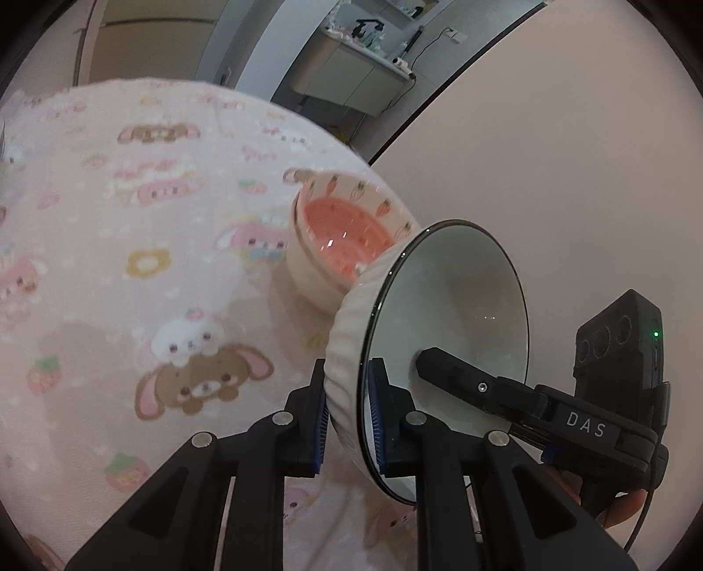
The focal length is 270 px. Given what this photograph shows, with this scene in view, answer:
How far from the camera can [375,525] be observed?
0.508ft

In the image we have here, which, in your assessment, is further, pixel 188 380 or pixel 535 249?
pixel 535 249

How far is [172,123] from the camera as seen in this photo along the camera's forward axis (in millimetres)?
217

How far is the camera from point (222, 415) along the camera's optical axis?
14.3 centimetres

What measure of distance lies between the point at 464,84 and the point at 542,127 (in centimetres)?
17.8

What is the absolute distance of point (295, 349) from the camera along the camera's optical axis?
0.20 m

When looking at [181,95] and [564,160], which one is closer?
[181,95]

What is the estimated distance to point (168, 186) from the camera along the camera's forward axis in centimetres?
18.8

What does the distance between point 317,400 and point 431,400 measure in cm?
8.2

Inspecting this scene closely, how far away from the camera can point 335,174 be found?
0.675 feet

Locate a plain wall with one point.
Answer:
(571,154)

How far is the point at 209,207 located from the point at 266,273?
0.269 ft

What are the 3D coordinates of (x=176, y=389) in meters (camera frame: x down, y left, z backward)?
(0.057, 0.107, -0.133)

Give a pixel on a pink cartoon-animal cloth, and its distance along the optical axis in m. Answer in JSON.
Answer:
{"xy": [145, 281], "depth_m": 0.148}

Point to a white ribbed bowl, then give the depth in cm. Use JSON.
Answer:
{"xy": [444, 316], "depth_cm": 14.1}

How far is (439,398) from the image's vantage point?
140 mm

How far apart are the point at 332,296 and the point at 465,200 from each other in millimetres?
413

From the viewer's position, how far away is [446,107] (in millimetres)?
421

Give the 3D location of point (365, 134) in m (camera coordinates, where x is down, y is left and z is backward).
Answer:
(-1.326, -0.119, -1.928)

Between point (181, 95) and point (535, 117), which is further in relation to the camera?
point (535, 117)
